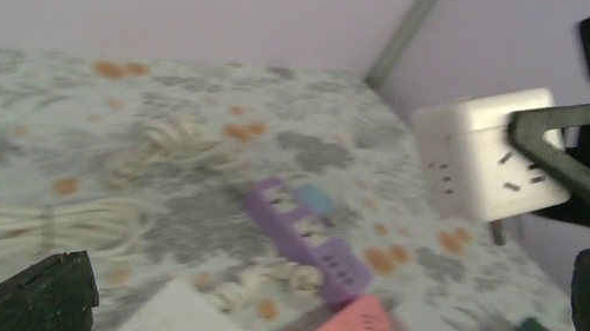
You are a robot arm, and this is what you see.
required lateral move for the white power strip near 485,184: right
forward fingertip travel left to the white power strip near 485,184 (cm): 12
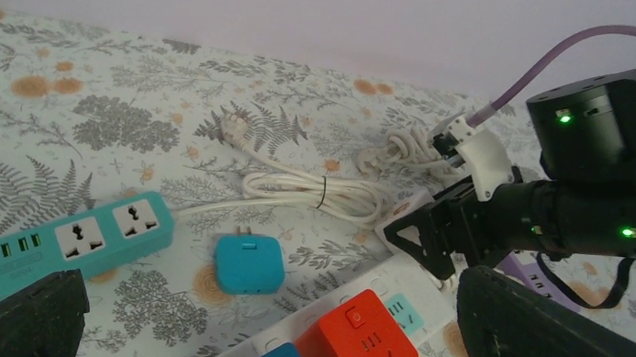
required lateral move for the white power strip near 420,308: right
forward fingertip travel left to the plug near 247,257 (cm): 23
